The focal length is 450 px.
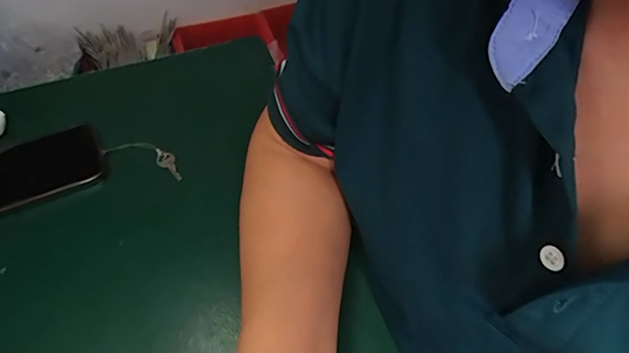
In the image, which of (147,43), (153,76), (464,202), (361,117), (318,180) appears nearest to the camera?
(464,202)

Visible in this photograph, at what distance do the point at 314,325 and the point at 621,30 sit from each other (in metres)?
0.21

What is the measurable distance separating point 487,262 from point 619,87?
0.10m

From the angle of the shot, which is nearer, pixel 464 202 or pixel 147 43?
pixel 464 202

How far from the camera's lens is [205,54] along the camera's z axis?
1.727 ft

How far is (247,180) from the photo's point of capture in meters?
0.35

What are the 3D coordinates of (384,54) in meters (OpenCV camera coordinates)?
(0.037, -0.065, 0.241)

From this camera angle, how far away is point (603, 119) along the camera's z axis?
0.17 metres

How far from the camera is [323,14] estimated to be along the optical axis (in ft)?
0.89

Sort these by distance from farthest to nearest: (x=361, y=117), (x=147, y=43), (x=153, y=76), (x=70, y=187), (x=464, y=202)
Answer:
(x=147, y=43), (x=153, y=76), (x=70, y=187), (x=361, y=117), (x=464, y=202)

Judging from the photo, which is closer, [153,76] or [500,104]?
[500,104]

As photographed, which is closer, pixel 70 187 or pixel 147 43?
pixel 70 187

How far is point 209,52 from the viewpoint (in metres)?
0.53

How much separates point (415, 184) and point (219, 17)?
1533 mm

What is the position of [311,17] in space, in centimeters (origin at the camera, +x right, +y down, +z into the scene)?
(-0.2, -9.7, 27.6)

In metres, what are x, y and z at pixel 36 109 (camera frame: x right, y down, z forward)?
(-0.300, -0.072, 0.485)

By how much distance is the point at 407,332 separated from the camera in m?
0.29

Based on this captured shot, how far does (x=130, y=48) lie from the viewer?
1.48 metres

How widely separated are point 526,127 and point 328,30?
132 mm

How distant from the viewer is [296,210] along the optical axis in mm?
314

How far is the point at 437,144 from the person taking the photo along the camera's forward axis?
219 mm

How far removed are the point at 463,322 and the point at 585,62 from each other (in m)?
0.14

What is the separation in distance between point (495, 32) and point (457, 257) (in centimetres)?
11.6
